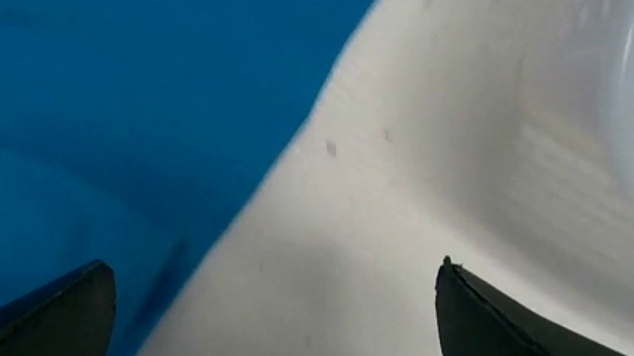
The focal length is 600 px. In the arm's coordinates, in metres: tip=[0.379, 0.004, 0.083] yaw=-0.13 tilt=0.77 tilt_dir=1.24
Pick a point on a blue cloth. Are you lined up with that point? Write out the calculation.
Blue cloth: pixel (77, 34)
Where the gripper would land if lowered vertically: (246, 229)
Offset right in the image ≈ -0.055 m
Offset up in the image ≈ 0.066 m
Image right, in the arm's axes = (cos(yaw), sin(yaw)) = (cos(-0.13), sin(-0.13)) = (0.992, -0.130)
Image up, in the arm's axes = (-sin(yaw), cos(yaw)) = (0.130, 0.992)
Move = offset right × image right + offset up × image up = -0.055 × (0.992, -0.130) + 0.066 × (0.130, 0.992) = (-0.046, 0.073) m
Goal = tip + move = (0.379, 0.004) + (-0.046, 0.073) = (0.333, 0.077) m
Length of the move = √((-0.046)² + 0.073²) = 0.086 m
Lined up (within 0.02 m)? 0.086 ≥ 0.02, so no
